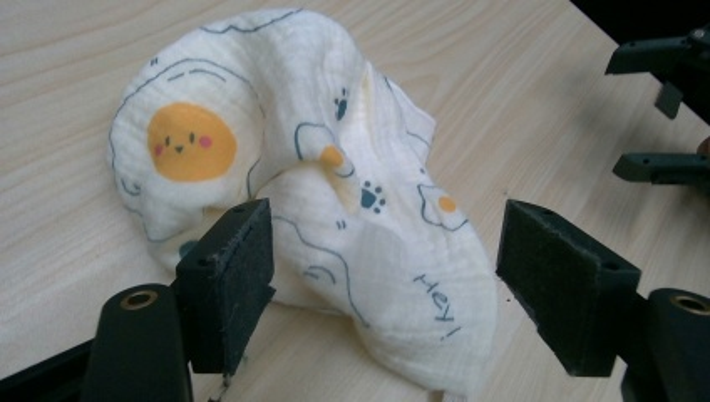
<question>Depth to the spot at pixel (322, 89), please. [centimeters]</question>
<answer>14.4</answer>
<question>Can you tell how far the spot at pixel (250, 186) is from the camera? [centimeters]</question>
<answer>14.9</answer>
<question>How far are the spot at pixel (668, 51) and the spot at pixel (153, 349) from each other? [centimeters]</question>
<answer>32.0</answer>
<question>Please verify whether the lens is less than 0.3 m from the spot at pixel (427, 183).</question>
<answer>yep</answer>
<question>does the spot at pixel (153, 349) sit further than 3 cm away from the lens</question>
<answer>yep</answer>
